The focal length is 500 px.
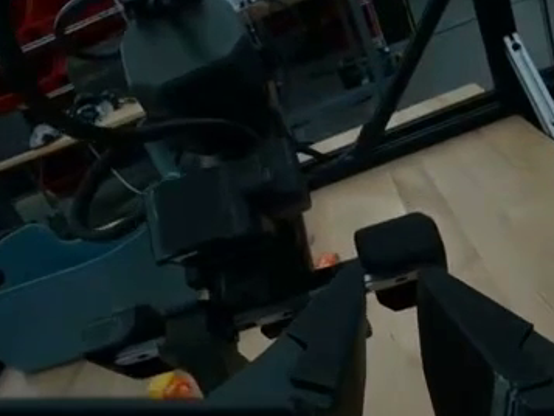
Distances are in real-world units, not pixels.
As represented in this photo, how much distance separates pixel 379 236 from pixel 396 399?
180mm

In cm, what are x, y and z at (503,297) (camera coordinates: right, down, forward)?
(18.6, 7.3, 39.3)

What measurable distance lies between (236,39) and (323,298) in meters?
0.17

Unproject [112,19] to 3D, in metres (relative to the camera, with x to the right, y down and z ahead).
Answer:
(-1.026, -1.193, 3.293)

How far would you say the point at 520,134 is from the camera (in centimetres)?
60.9

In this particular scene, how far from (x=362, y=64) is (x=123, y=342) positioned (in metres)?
3.19

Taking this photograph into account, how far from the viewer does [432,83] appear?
330.1 centimetres

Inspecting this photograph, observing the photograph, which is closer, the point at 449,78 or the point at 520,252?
the point at 520,252

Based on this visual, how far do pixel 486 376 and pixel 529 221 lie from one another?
0.45 m

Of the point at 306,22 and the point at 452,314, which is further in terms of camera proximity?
the point at 306,22

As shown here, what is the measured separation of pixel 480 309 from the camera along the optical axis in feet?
0.26

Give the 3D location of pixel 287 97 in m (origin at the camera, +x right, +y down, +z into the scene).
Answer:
(0.081, -0.741, 3.364)

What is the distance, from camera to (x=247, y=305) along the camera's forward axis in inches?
9.98

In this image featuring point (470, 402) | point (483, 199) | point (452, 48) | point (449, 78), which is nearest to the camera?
point (470, 402)

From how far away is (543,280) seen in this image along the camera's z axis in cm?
39.0

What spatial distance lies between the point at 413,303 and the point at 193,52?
0.554 feet

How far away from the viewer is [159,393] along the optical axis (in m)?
0.48

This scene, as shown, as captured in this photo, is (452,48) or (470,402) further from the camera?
(452,48)

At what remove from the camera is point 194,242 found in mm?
213

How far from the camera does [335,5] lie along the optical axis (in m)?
3.14

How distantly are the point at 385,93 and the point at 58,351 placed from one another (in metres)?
0.51

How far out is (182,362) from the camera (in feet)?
0.80

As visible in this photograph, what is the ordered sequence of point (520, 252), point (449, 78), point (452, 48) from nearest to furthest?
point (520, 252), point (449, 78), point (452, 48)
